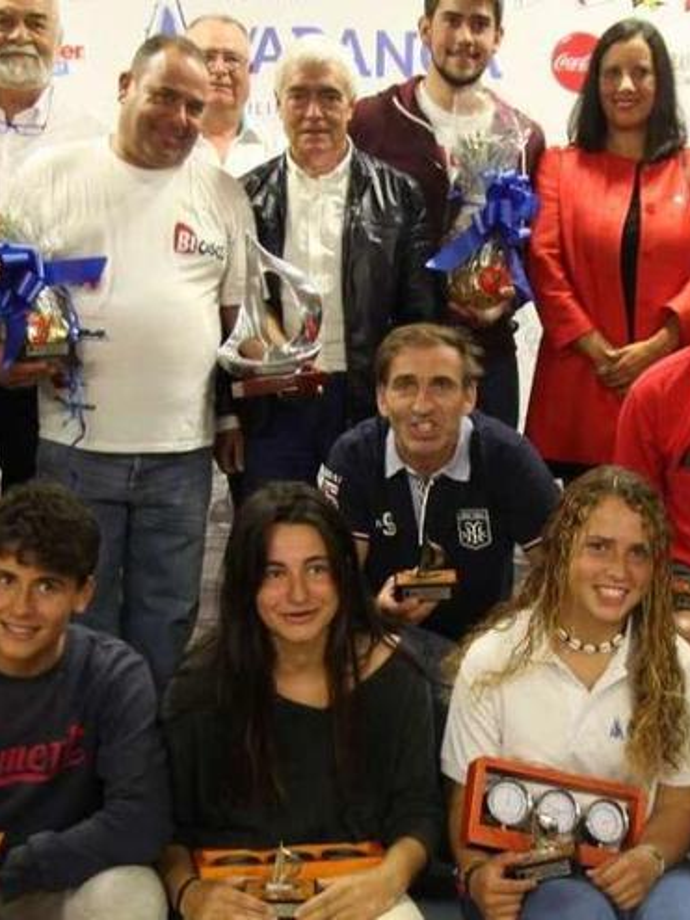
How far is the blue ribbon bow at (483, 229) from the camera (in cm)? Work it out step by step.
Edges: (520, 172), (521, 300)
Physical size ≈ 32.9 cm
Apparent size = √((521 − 520)² + (300 − 172)²) = 128 px
Focal length ≈ 1460 px
Depth = focal length × physical size / apparent size = 1460 × 32.9 / 128 = 375.3 cm
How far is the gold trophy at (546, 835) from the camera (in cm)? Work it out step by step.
Edges: (568, 793), (536, 882)
Physical size ≈ 17.1 cm
Apparent size = √((568 − 536)² + (882 − 793)²) = 95 px
Depth = focal length × physical size / apparent size = 1460 × 17.1 / 95 = 262.8 cm
